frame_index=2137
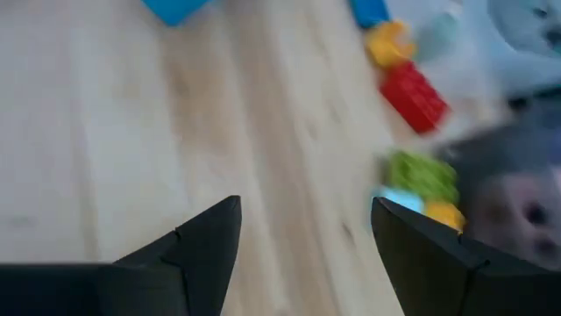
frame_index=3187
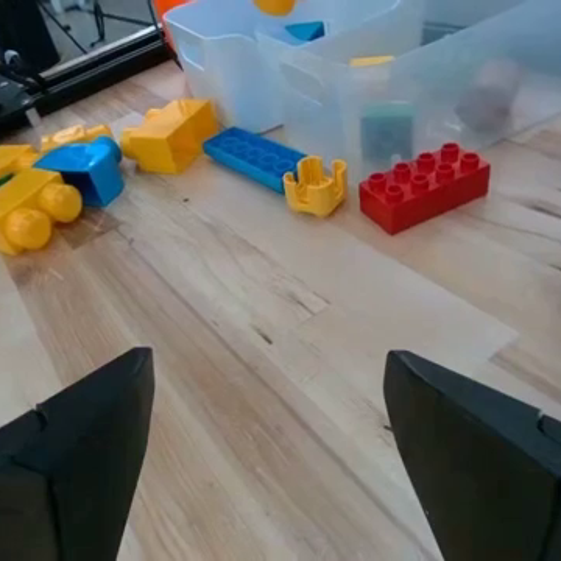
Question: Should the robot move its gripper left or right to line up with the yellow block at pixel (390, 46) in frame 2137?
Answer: Right.

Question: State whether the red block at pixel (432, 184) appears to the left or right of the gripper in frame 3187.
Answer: Right.

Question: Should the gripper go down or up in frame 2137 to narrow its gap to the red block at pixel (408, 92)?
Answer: Up.

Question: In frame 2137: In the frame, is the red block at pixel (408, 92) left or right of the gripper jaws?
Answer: Right.

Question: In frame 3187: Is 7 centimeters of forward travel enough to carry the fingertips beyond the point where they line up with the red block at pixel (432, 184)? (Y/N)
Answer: N.

